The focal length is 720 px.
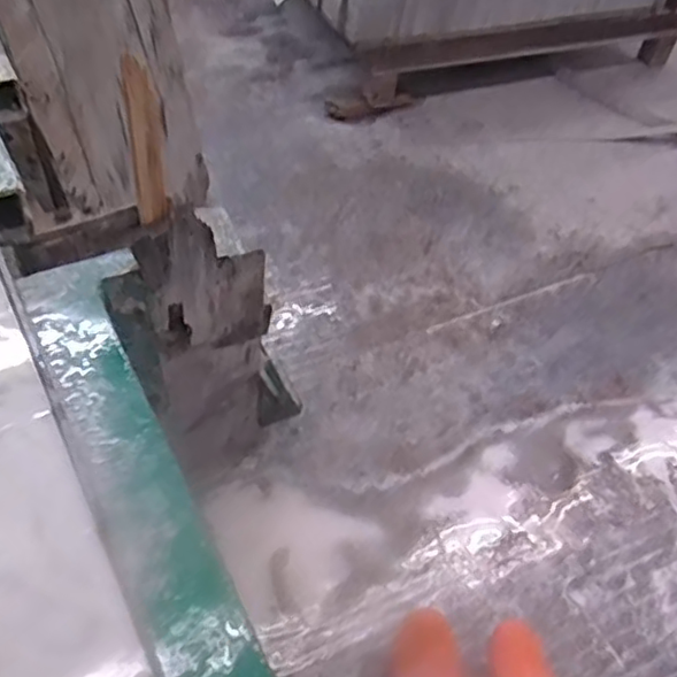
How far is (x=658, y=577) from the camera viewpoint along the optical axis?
1.213 meters

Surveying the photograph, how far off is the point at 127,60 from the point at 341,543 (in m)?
0.808

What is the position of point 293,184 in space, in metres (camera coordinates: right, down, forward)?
(-0.112, -0.380, 1.814)

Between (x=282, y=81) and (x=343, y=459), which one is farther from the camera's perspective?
(x=282, y=81)

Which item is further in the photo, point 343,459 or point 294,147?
point 294,147

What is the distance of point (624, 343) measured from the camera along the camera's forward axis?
5.131 ft

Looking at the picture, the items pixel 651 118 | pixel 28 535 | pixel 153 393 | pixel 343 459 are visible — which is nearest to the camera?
pixel 28 535

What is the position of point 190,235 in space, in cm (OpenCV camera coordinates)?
(-18.1, -12.5, 88.4)

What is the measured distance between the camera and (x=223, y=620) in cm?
43.3

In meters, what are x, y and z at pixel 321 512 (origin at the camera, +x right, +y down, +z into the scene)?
(-0.030, 0.302, 1.231)

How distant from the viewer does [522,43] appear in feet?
6.567

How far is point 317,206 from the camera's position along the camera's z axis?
176.9 cm

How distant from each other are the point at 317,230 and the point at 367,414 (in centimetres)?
53.3

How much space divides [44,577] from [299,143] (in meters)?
1.631

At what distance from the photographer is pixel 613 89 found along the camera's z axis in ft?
6.777

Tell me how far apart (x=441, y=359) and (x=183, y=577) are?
3.578ft

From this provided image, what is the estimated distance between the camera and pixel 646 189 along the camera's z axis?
1.820 metres

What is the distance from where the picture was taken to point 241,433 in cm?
120.8

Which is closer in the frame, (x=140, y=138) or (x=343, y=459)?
(x=140, y=138)

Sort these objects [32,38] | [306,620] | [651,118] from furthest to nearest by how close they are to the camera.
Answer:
[651,118]
[306,620]
[32,38]

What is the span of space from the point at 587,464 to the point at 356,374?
0.472 meters

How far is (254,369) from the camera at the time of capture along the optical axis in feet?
3.740

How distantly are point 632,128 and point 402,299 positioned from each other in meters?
0.956
